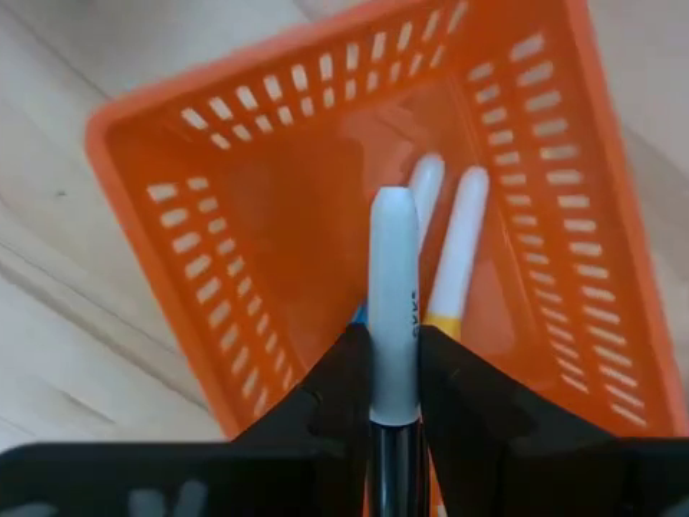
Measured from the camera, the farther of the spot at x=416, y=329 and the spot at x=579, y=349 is the spot at x=579, y=349.
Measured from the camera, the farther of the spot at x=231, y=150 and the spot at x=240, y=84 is the spot at x=231, y=150.
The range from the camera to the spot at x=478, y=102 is 15 cm.
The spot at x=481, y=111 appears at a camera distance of 15 cm.
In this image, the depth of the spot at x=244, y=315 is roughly 14 cm.
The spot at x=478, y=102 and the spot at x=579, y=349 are 9 cm apart.
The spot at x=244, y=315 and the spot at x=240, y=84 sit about 7 cm from each other.
